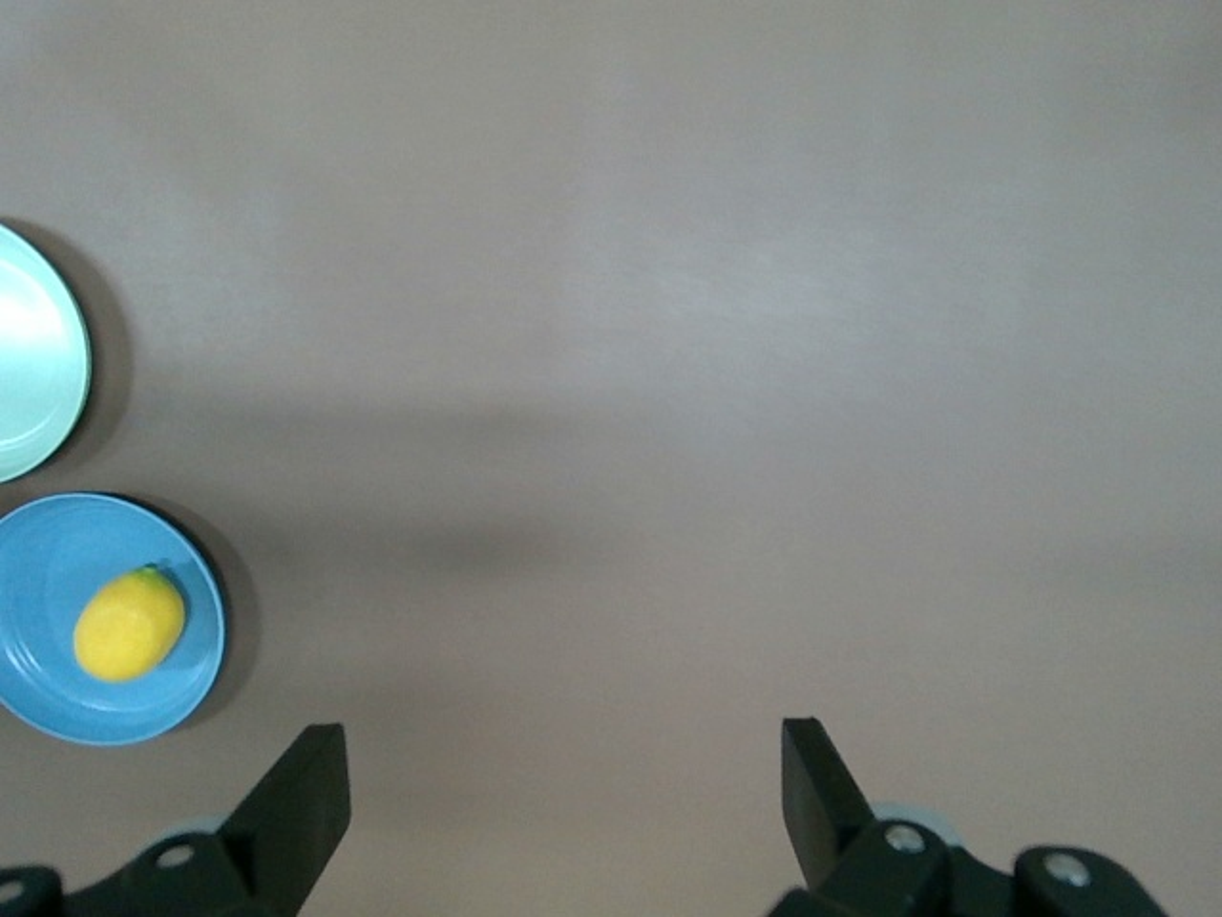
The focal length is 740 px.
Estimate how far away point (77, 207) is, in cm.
52.7
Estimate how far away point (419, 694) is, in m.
0.578
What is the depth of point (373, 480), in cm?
55.3
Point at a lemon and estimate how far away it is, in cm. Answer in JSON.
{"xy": [128, 625], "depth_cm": 51.3}
